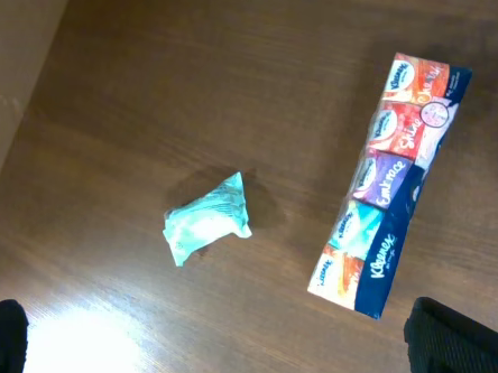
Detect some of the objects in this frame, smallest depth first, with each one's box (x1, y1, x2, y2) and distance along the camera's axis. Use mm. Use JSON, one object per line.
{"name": "Kleenex tissue pack", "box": [308, 54, 471, 319], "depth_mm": 354}
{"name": "light blue plastic wrapper", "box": [163, 172, 251, 267], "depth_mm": 425}

